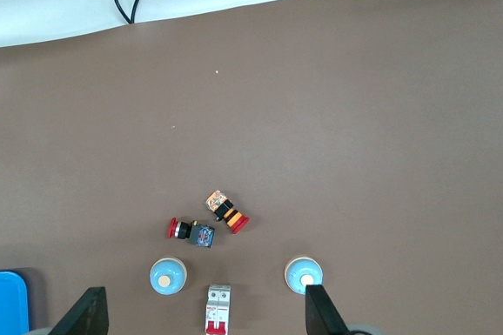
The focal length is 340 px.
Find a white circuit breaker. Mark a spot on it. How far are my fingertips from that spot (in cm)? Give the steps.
Where the fingertips would meet: pixel (206, 291), depth ≈ 16.4 cm
White circuit breaker: pixel (219, 293), depth ≈ 55.7 cm
Ahead = object depth − fingertip depth = 55.7 − 16.4 = 39.3 cm
Right of the fingertips ≈ -0.3 cm
Down from the fingertips ≈ 14.6 cm
Distance = √(ahead² + right² + down²) = √(39.3² + (-0.3)² + 14.6²) = 41.9 cm
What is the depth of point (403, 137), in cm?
59.4
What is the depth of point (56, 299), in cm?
60.9
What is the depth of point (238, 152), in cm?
60.7
